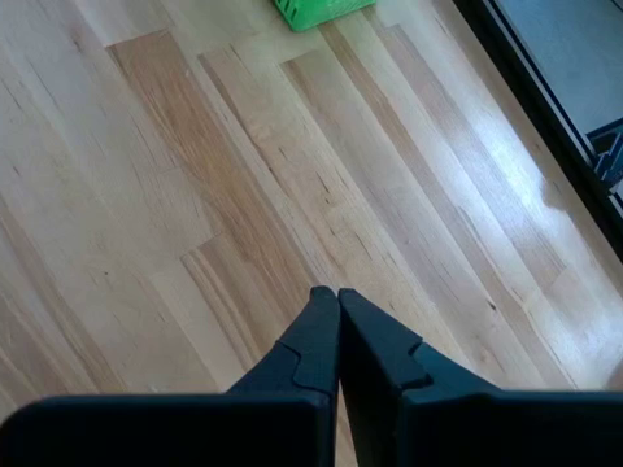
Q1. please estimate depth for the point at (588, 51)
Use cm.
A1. 209.4 centimetres.

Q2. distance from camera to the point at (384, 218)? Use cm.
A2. 26.8 centimetres.

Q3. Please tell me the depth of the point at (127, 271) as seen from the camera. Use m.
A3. 0.199 metres.

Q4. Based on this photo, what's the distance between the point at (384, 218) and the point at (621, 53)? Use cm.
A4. 266.4 centimetres.

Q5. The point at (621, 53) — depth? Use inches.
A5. 87.2 inches.

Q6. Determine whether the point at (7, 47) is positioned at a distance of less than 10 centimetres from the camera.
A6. Nope.

